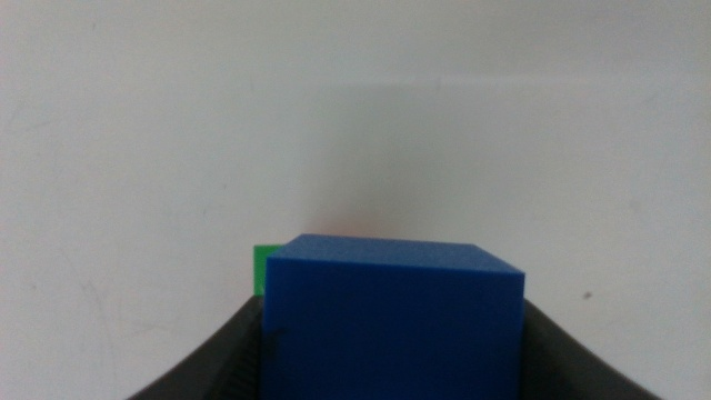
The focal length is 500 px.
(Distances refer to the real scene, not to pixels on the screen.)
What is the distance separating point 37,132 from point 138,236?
0.09 m

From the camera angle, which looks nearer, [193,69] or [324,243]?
[324,243]

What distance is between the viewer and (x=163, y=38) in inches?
12.66

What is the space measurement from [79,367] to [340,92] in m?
0.22

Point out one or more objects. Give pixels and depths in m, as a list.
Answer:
- blue cube (394, 322): 0.100 m

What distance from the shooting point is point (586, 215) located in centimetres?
29.6

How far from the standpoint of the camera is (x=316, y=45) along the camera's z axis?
0.32 meters

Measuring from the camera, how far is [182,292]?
0.30 meters

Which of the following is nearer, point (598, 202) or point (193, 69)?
point (598, 202)

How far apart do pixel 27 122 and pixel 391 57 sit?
0.760 ft

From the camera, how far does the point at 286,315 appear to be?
0.10 meters

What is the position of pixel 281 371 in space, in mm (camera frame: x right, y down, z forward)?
(-13, 34, 100)

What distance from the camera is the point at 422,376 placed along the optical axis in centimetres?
10.0

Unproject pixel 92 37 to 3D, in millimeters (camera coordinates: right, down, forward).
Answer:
(-163, -106, 323)

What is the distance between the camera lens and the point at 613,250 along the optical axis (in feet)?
0.96

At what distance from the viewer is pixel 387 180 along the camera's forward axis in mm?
304

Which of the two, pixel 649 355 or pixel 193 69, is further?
pixel 193 69

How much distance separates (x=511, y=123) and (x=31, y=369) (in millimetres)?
319
